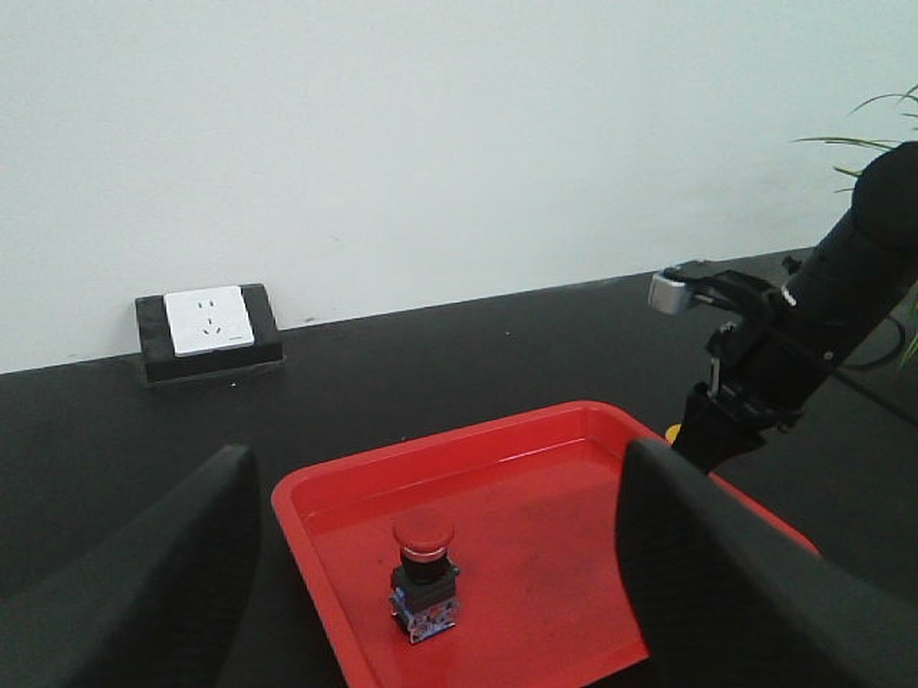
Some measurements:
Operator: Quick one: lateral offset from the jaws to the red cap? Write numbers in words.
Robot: Left one centimetre
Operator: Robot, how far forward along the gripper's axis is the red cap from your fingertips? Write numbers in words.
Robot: Twenty-five centimetres
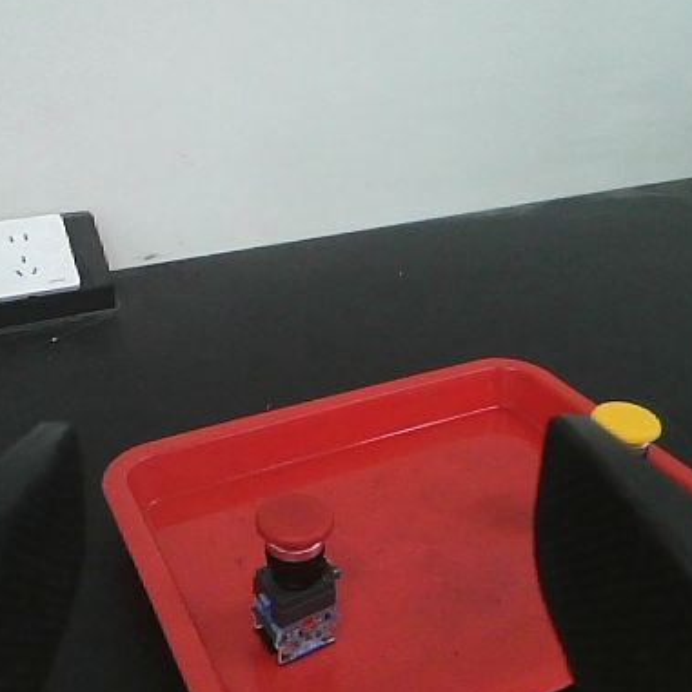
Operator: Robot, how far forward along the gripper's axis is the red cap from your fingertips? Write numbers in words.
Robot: Twenty-six centimetres
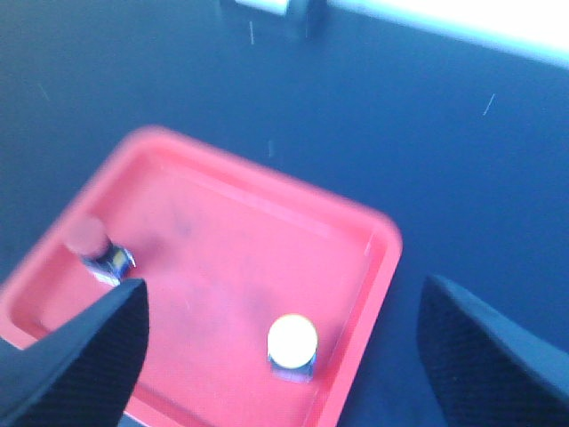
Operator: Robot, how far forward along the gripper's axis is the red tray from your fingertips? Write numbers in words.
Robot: Thirty-two centimetres
